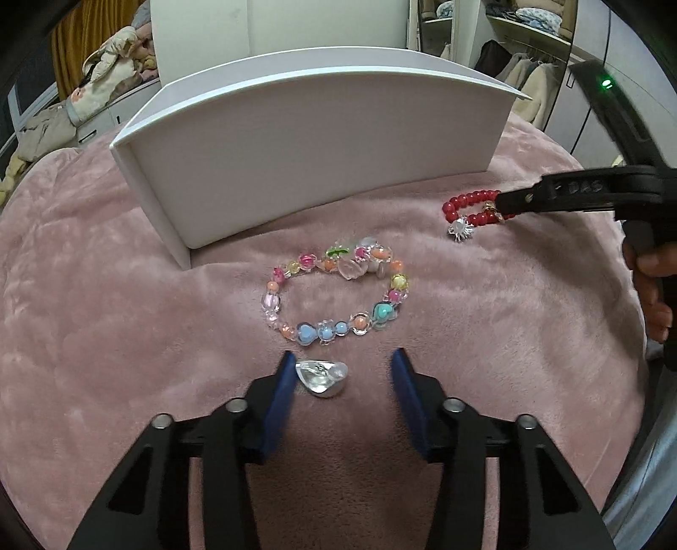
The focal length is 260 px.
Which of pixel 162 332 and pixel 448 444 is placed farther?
pixel 162 332

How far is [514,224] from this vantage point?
169 millimetres

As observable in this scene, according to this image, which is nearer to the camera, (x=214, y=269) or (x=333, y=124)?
(x=333, y=124)

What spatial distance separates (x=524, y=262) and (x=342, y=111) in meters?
0.150

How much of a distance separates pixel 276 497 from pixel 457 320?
0.122 metres

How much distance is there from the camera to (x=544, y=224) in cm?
16.8

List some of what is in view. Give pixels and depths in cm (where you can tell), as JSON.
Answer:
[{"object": "multicoloured bead bracelet", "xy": [334, 296]}, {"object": "small silver star charm", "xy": [461, 231], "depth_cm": 16.5}, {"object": "white box", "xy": [321, 140], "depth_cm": 12.8}, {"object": "red bracelet", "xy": [469, 210]}]

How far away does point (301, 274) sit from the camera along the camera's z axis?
146mm

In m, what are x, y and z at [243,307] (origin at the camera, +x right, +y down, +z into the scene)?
(-0.051, 0.008, 0.129)

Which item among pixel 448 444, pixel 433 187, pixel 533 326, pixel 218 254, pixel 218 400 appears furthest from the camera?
pixel 433 187

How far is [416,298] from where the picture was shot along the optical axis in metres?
0.136

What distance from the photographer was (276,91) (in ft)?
0.299

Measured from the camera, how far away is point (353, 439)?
0.319ft

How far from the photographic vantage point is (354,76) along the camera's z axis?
0.095 metres

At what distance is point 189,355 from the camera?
4.35 inches

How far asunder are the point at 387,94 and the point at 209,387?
17.8cm

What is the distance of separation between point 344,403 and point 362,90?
155mm

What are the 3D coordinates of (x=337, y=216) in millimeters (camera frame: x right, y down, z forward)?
(-2, -51, 169)
